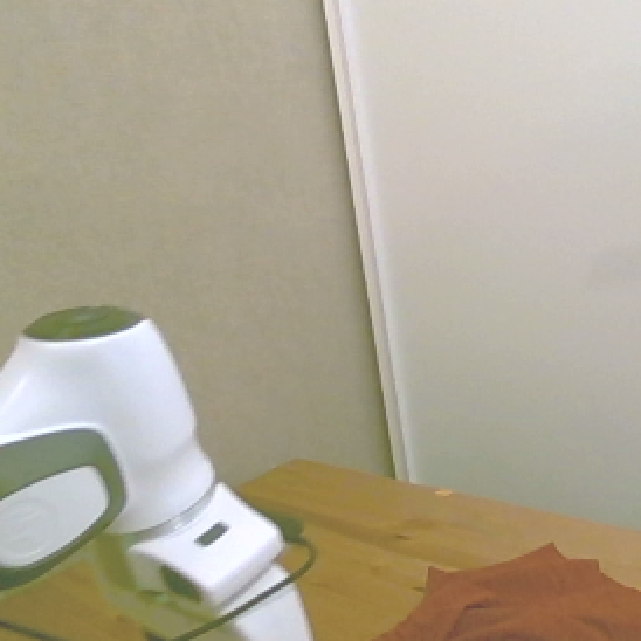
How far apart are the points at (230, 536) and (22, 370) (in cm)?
16.2
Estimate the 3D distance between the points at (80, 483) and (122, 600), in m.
0.202
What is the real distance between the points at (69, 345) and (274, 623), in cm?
21.5
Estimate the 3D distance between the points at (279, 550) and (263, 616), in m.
0.042
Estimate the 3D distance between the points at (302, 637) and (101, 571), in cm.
18.1
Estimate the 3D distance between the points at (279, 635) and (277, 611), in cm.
1.5
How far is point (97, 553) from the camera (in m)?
0.673
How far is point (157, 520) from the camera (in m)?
0.577
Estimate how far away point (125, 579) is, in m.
0.599
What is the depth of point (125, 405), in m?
0.545
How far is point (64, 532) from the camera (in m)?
0.518
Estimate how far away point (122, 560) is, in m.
0.589
